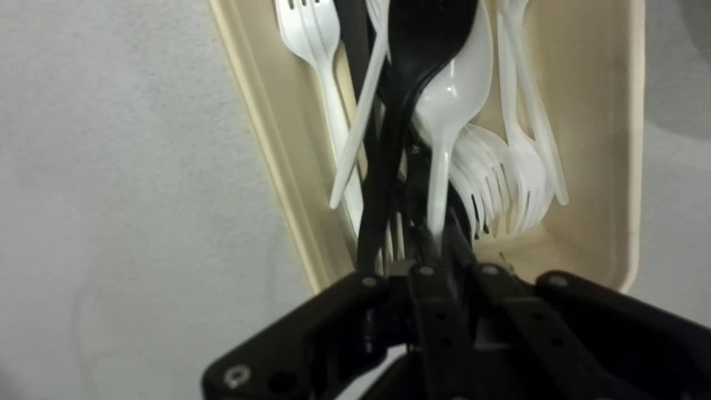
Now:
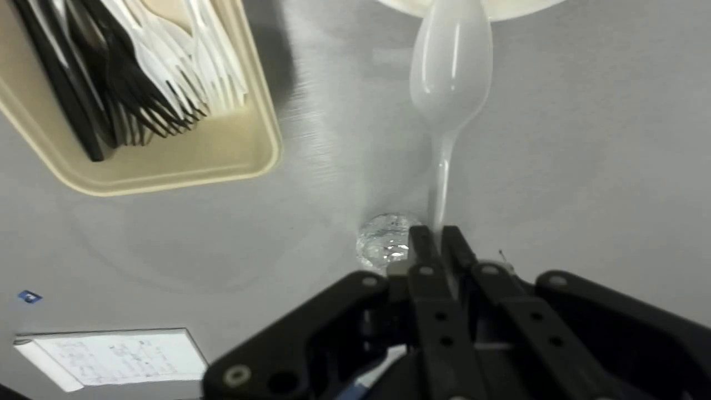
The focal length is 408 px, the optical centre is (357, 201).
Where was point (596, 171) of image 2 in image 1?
out of view
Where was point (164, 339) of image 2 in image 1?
out of view
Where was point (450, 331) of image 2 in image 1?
on the gripper
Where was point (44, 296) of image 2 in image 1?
out of view
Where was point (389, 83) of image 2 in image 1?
out of view
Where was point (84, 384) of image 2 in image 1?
out of view
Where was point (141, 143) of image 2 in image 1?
hidden
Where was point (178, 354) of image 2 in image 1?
out of view
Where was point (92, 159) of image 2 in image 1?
hidden
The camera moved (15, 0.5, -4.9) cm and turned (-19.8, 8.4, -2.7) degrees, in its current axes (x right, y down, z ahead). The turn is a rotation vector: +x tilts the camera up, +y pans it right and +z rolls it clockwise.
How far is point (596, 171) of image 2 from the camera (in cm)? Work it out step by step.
Same point in image 1: out of view, so can't triangulate
Depth ≈ 33.0 cm
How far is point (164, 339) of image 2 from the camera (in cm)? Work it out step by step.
Same point in image 1: out of view, so can't triangulate
Depth ≈ 49.2 cm
